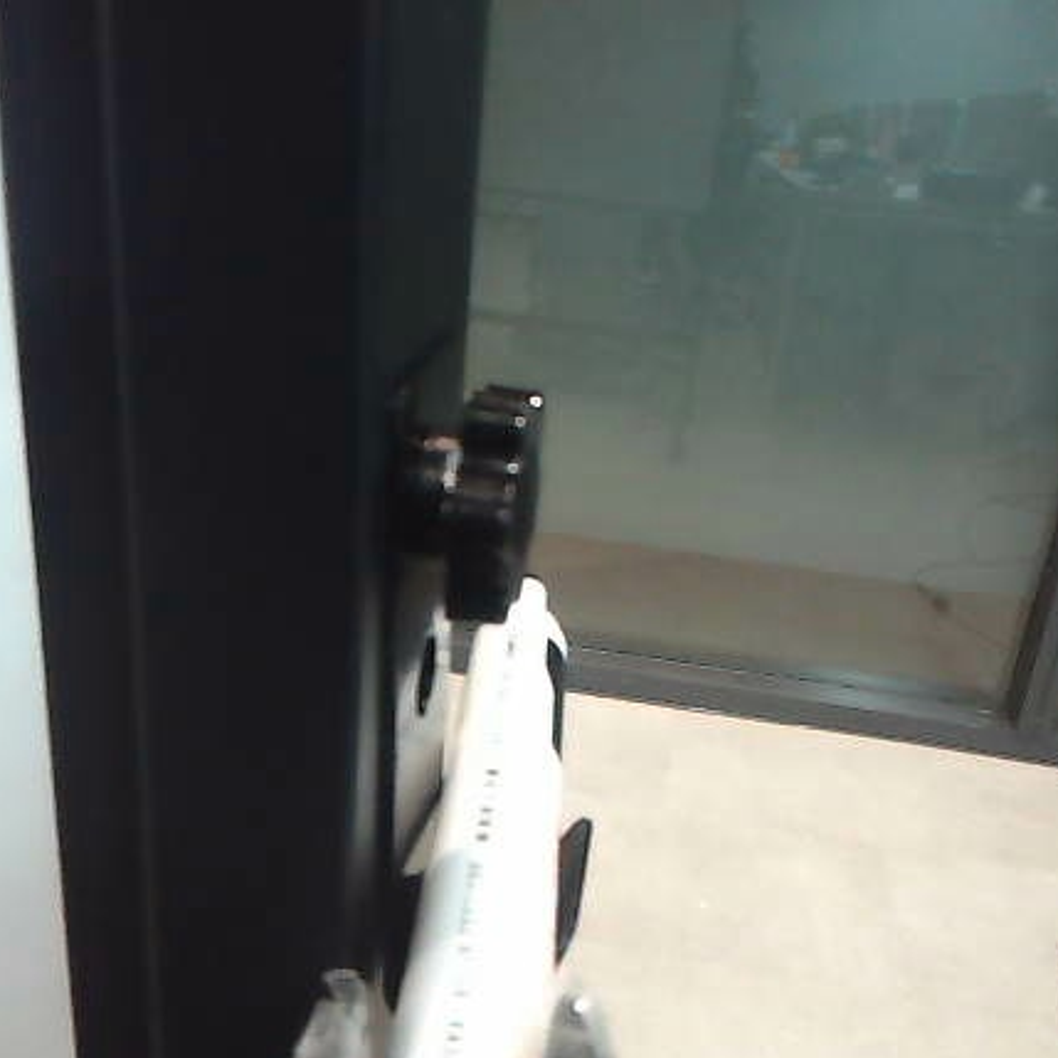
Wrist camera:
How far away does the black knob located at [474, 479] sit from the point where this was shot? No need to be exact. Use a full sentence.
The distance from the camera to the black knob located at [474, 479] is 10 cm.

